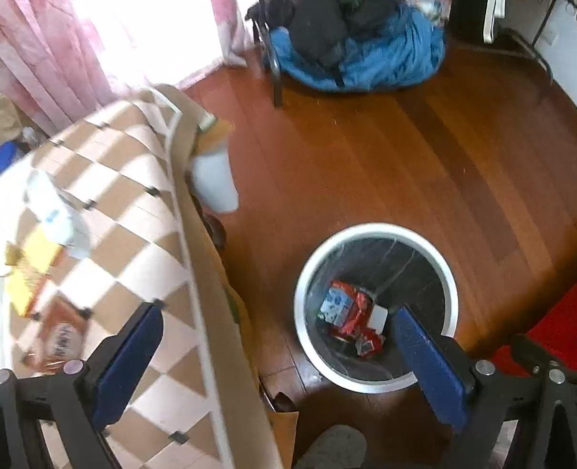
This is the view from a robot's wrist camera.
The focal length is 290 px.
**Question:** Give me the depth of pixel (58, 349). [cm] A rough figure will do. Leave out the unit.
**Answer:** 19

**Question:** How far back from pixel (468, 183) is pixel (252, 88) along the optical axis in cm? A rough figure will do. Leave out the unit.
**Answer:** 14

**Question:** Along the optical axis, what's the offset from pixel (189, 133) to pixel (63, 69) in cm? A rough figure will do. Leave out the unit.
**Answer:** 16

**Question:** Do you think pixel (364, 150) or pixel (437, 403) is closer to the camera?
**Answer:** pixel (437, 403)

**Question:** Please estimate how far pixel (437, 403) lies from pixel (468, 183). [cm] A rough figure will do. Leave out the unit.
**Answer:** 87

